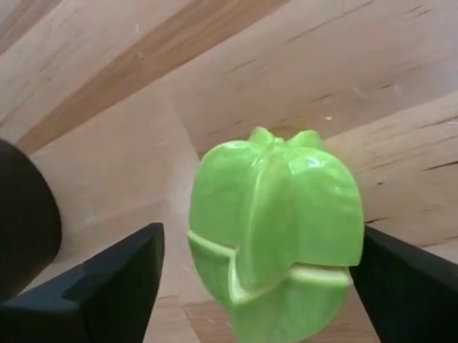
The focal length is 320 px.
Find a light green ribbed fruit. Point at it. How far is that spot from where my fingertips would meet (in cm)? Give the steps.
Where the fingertips would meet: at (258, 235), depth ≈ 10.9 cm
Light green ribbed fruit: at (276, 234), depth ≈ 8.2 cm
Forward = object depth - fingertip depth = 8.2 - 10.9 = -2.7 cm
Right of the fingertips ≈ 0.2 cm
Down from the fingertips ≈ -0.5 cm
Total distance = √(forward² + right² + down²) = √((-2.7)² + 0.2² + (-0.5)²) = 2.8 cm
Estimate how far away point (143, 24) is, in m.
0.119
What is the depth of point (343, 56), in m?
0.100
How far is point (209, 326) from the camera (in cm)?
15.6
